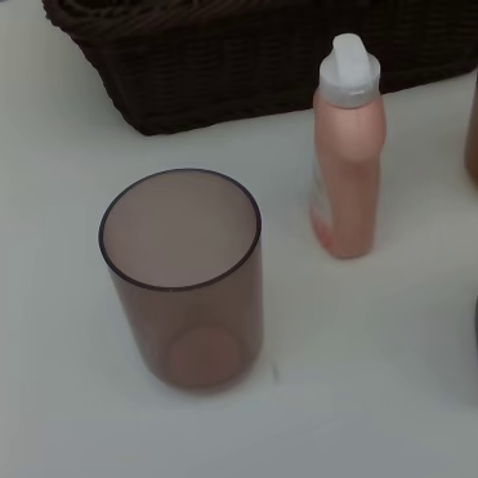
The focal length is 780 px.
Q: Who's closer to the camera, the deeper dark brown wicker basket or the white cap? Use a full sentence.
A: Of the two, the deeper dark brown wicker basket and the white cap, the one nearest the camera is the white cap.
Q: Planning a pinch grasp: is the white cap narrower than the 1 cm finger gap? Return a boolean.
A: False
